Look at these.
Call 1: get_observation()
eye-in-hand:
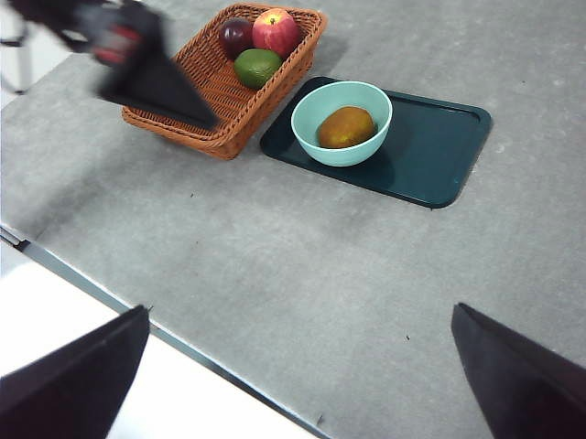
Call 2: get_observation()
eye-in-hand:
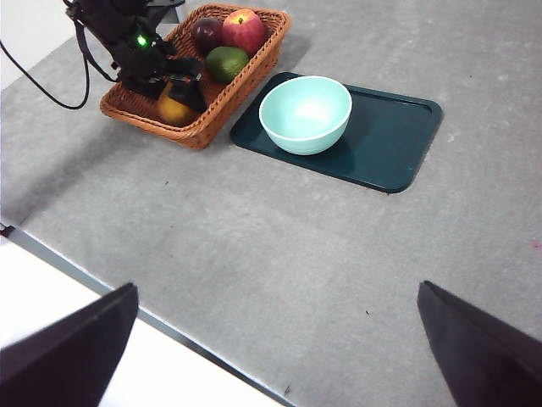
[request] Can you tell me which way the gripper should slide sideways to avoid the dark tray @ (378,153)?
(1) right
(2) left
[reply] (2)
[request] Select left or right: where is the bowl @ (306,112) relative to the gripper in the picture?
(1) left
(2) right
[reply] (2)
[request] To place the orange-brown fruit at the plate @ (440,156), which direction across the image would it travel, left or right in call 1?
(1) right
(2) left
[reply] (1)
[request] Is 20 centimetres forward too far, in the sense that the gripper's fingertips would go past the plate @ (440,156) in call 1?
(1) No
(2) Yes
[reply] (1)
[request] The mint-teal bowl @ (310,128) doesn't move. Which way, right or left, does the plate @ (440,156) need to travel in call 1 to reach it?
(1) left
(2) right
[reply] (1)
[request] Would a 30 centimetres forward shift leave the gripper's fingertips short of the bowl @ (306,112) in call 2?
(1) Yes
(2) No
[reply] (1)
